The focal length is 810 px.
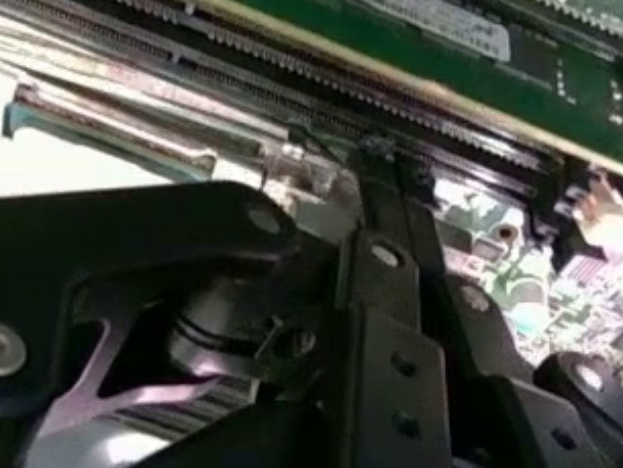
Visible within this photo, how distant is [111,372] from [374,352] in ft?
0.115

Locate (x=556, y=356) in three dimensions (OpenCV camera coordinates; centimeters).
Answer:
(3.6, 1.8, 11.8)

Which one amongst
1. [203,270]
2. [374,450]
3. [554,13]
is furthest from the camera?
[554,13]

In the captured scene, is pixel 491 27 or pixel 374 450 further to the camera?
pixel 491 27

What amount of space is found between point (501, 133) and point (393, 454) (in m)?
0.081

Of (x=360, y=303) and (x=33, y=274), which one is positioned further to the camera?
(x=360, y=303)

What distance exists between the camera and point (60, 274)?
0.278 ft

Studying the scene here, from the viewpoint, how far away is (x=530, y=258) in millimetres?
170

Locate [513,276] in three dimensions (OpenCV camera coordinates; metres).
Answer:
(0.043, 0.009, 0.174)

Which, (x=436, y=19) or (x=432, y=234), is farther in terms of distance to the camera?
(x=432, y=234)

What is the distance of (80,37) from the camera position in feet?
0.471

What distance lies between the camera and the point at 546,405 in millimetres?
96

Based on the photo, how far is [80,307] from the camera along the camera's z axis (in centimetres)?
8.8

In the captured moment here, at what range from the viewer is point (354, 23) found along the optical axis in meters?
0.108

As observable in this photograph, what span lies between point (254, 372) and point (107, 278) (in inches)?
1.08

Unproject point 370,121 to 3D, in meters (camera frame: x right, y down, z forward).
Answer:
(0.011, -0.020, 0.147)

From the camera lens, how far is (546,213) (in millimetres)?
147

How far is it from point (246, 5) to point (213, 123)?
0.053 meters

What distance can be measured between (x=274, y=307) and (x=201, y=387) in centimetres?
1.4

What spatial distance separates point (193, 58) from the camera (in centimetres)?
14.3

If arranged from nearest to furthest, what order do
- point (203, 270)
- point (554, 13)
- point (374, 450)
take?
point (374, 450), point (203, 270), point (554, 13)

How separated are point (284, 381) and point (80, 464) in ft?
0.509

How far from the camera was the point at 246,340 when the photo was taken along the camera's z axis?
0.357 ft
